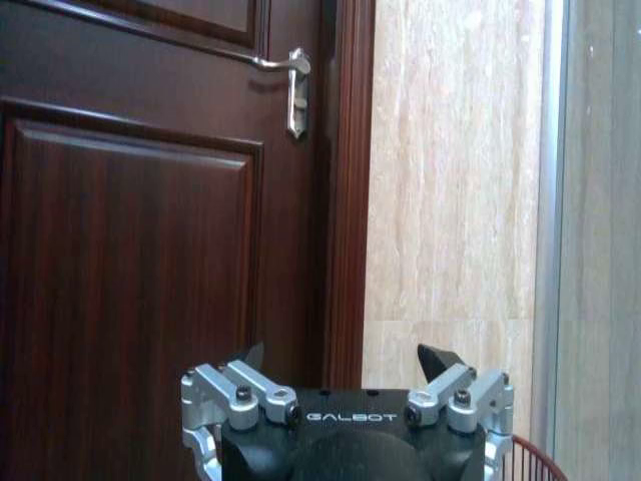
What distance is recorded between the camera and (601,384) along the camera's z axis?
0.898 metres

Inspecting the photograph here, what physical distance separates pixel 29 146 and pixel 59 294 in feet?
0.644

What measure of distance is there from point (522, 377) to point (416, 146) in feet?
1.681

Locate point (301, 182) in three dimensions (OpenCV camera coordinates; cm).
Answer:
(-5.1, -10.1, 72.6)

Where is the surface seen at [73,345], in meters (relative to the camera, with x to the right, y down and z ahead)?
(-0.457, 0.138, 0.594)

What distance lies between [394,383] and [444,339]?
143 mm

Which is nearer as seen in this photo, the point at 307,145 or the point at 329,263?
the point at 329,263

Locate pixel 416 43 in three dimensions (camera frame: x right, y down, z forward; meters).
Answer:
(0.195, -0.323, 0.705)

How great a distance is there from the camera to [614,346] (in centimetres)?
93.5

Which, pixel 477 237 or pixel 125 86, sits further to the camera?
pixel 477 237

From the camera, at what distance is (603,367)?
0.908m

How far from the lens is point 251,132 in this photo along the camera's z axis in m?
0.691

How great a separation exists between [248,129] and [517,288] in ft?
2.280

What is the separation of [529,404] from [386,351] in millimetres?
425

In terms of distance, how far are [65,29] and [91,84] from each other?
0.077 meters

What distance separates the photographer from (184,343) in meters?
0.657

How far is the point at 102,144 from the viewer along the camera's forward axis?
1.969ft

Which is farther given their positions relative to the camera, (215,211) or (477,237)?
(477,237)

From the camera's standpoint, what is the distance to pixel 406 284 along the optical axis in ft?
2.307

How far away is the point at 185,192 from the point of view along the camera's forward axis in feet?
2.134

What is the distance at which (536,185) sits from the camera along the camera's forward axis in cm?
82.9
